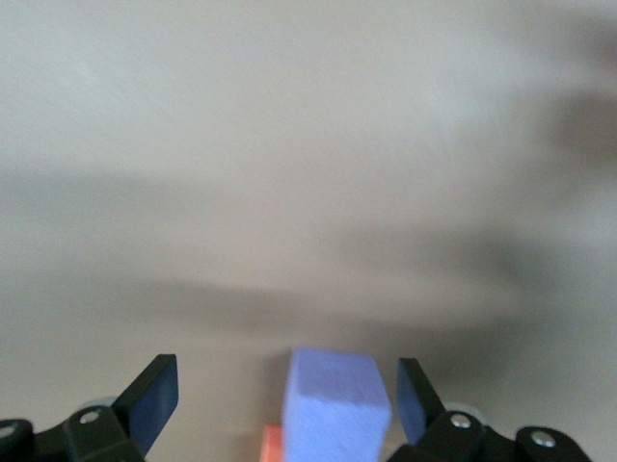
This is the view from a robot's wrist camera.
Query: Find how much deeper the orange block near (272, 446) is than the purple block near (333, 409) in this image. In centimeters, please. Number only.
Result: 6.8
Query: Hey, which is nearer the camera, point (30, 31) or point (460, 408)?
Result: point (30, 31)
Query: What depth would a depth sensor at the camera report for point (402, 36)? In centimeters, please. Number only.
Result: 23.0
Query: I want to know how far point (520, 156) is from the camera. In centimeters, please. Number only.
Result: 24.8
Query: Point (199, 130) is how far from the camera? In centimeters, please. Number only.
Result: 23.6
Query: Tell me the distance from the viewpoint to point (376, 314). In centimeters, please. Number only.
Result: 26.6
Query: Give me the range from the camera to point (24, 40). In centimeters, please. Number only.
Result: 22.2
